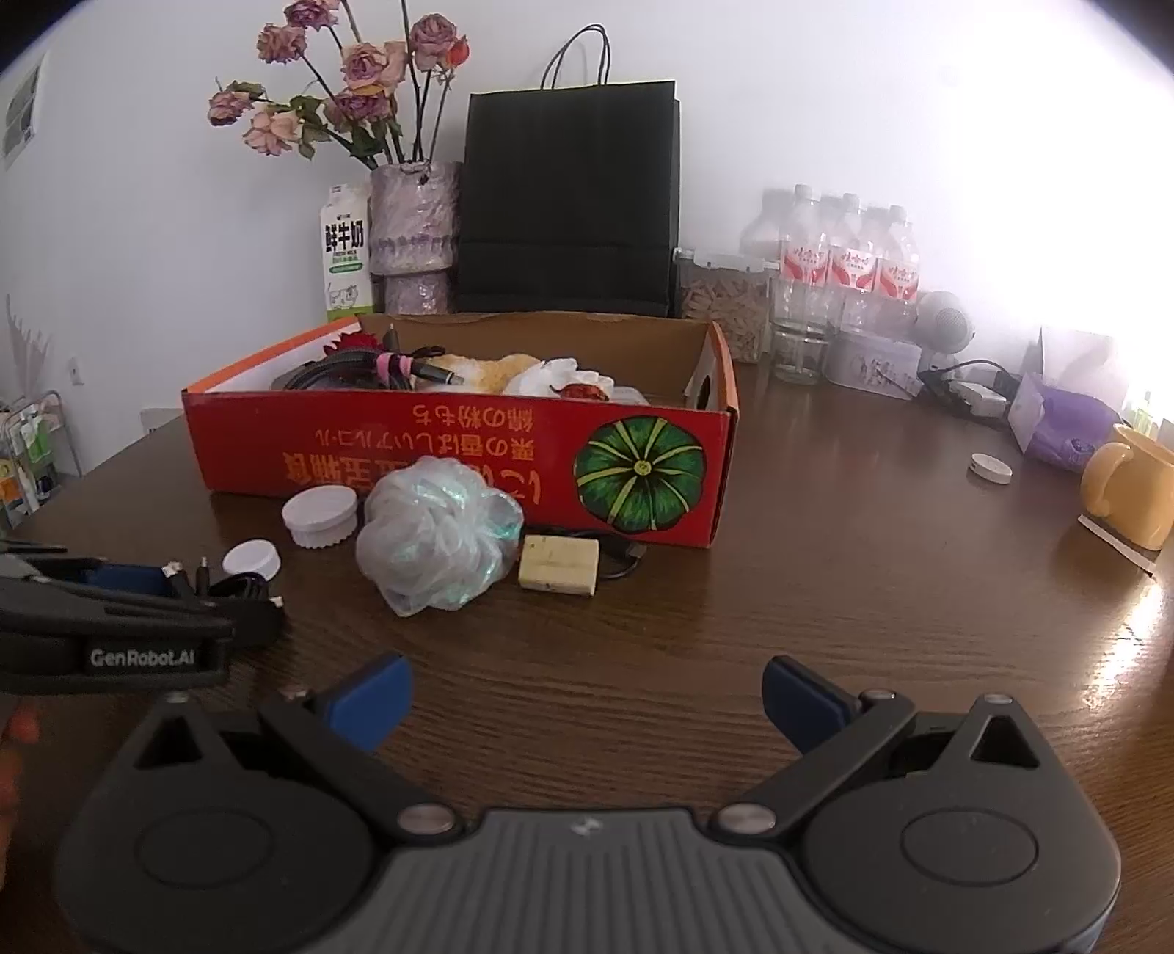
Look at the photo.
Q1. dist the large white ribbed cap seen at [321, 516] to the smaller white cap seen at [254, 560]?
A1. 0.04 m

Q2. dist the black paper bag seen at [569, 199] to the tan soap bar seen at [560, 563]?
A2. 0.50 m

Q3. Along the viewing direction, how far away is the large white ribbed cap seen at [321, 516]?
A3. 0.25 m

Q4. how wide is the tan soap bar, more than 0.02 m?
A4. yes

